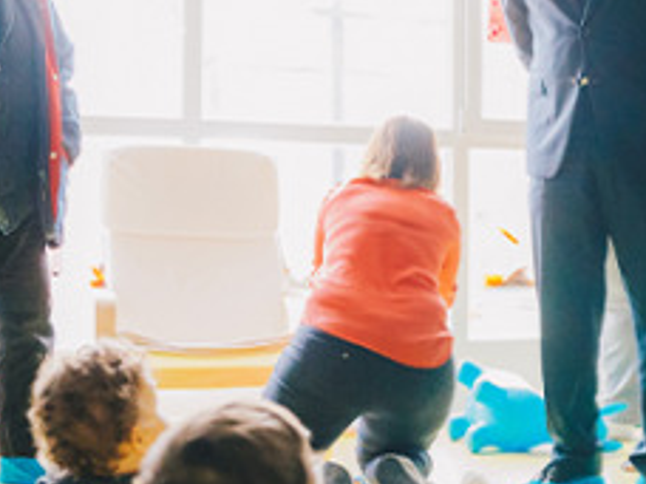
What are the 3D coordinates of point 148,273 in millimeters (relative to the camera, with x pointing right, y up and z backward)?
(-512, -94, -3812)

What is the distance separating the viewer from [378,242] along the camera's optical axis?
2.48 meters

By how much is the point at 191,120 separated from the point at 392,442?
213 centimetres

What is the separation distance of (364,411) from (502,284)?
8.56 feet

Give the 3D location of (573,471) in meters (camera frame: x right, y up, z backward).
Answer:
(0.53, -0.48, -2.59)

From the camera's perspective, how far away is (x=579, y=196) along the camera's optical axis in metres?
2.54

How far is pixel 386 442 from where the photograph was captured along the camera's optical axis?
8.56ft

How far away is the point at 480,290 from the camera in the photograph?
5.32m

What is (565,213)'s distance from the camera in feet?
8.36

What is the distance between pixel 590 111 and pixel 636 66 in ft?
0.42

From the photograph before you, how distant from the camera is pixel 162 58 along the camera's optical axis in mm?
4535

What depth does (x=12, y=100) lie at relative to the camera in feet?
9.62

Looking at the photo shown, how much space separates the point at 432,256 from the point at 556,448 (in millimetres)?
501

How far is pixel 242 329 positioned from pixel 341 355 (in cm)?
138

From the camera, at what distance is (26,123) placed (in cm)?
295

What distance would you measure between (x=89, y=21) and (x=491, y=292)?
2159mm

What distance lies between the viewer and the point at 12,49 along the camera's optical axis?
2943 mm

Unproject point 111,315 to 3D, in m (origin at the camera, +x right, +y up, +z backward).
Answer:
(-0.56, -0.20, -3.45)
